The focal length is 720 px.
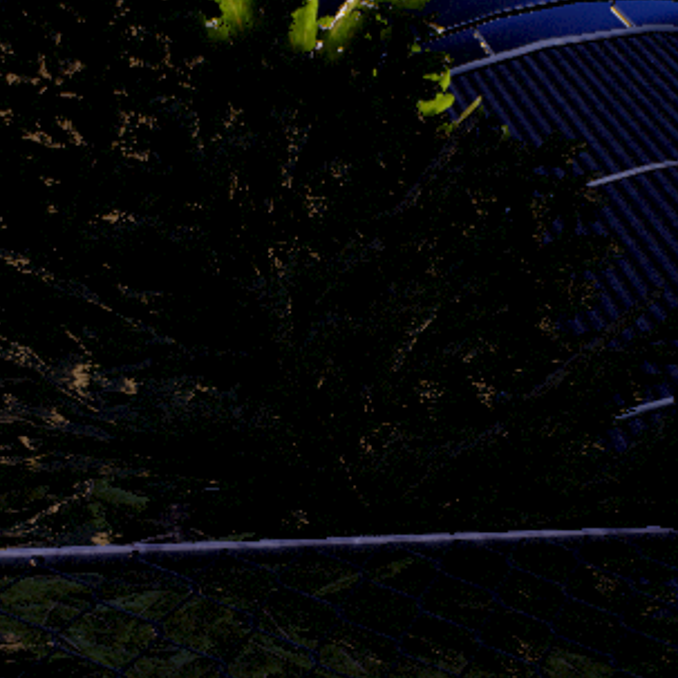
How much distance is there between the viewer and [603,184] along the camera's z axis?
8756 millimetres

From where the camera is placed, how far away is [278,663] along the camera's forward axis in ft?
6.86

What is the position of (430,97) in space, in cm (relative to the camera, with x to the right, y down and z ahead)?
(35, -92, 311)

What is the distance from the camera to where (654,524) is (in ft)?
4.82

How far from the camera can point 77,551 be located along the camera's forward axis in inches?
42.0

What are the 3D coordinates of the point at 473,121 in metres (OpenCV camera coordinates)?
(0.27, -0.43, 1.61)

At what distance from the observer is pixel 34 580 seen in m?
2.72

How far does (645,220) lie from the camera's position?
8.26 metres

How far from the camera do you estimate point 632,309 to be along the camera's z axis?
1.20 m

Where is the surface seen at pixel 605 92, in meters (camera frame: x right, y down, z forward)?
(3.30, -2.96, 10.05)

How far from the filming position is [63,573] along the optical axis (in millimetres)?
1029

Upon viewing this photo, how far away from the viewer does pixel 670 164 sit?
8.83 m
